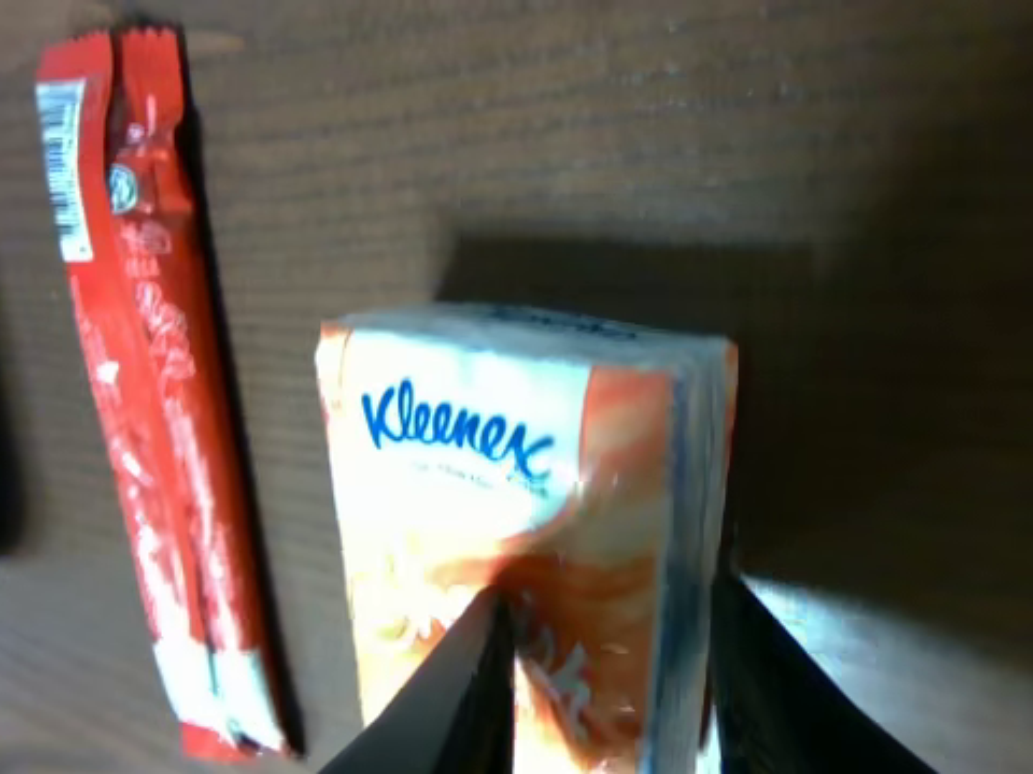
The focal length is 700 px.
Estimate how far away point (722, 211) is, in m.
0.09
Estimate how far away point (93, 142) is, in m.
0.12
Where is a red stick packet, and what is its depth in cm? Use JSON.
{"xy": [110, 84], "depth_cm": 12.0}
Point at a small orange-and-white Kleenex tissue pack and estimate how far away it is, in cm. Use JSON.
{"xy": [530, 422], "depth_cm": 7.9}
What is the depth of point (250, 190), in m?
0.12
